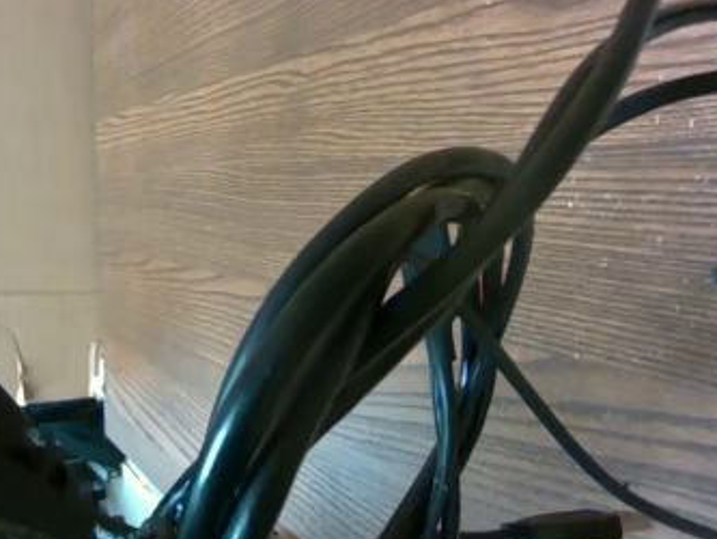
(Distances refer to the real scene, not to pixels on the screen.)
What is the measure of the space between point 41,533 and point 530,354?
26.8 centimetres

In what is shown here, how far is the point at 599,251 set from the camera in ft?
1.021

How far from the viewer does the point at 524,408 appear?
0.344 meters

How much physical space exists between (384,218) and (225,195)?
514mm

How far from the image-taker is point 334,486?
0.475 m

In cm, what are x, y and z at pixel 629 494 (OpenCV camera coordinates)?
(10.7, 9.2, 30.4)

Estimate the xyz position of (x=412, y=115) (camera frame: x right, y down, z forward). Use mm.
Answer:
(27, -83, 396)

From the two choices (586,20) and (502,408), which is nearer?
(586,20)

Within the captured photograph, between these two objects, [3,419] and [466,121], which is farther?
[466,121]

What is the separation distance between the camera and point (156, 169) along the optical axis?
2.336 ft

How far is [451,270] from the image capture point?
0.271ft

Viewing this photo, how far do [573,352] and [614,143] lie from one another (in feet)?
0.290

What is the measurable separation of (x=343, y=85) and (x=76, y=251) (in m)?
0.587

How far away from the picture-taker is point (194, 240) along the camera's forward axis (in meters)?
0.638

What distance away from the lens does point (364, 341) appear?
3.09 inches

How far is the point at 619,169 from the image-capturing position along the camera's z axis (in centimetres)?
30.3

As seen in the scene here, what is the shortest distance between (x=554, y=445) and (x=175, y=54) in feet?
1.646

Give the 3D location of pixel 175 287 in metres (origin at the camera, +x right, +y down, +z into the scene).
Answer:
(-0.184, 0.018, 0.684)

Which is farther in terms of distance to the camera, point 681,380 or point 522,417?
point 522,417

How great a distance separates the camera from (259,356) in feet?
0.240

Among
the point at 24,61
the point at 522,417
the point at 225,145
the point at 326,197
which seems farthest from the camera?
the point at 24,61

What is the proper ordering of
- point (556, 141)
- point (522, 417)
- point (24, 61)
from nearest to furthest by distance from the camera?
point (556, 141)
point (522, 417)
point (24, 61)

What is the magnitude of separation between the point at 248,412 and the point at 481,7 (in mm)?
323
